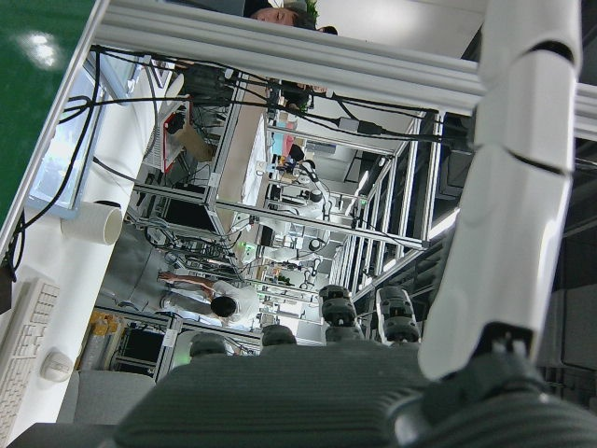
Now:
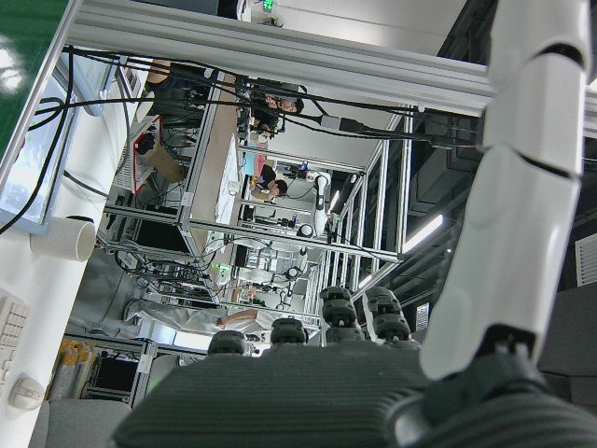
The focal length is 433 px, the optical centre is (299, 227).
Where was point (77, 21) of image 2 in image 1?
[104, 22]
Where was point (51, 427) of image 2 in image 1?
[81, 395]
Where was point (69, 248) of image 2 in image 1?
[97, 233]
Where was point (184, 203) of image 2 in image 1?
[211, 184]
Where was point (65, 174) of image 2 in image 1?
[95, 160]
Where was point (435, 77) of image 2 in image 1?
[457, 82]
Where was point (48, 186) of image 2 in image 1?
[78, 173]
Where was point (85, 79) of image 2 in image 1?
[113, 71]
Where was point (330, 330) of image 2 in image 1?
on the gripper
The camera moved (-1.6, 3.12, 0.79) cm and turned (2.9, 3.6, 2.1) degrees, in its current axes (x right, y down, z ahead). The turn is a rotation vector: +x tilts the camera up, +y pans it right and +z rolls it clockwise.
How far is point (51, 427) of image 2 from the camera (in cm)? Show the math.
Match in image 1: (81, 395)
Lens distortion: small
Without the rotation = (81, 395) rotated by (-2.9, -3.6, -2.1) degrees = (48, 436)
Disparity in y = 436 - 427 = 9 px, too small to triangulate
Estimated depth ≈ 129.4 cm
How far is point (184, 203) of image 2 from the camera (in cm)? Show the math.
Match in image 1: (211, 184)
Lens distortion: small
Without the rotation = (211, 184) rotated by (-2.9, -3.6, -2.1) degrees = (181, 209)
Disparity in y = 209 - 203 = 6 px, too small to triangulate
Estimated depth ≈ 224.1 cm
